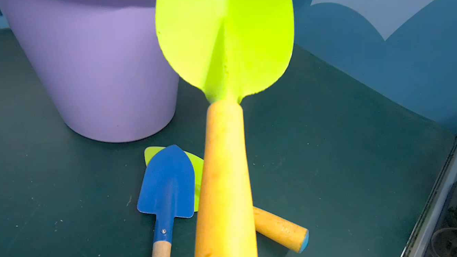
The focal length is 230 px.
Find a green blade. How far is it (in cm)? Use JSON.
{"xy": [225, 24], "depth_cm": 12.8}
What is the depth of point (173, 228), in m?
0.242
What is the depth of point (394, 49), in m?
0.497
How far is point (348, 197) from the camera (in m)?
0.313
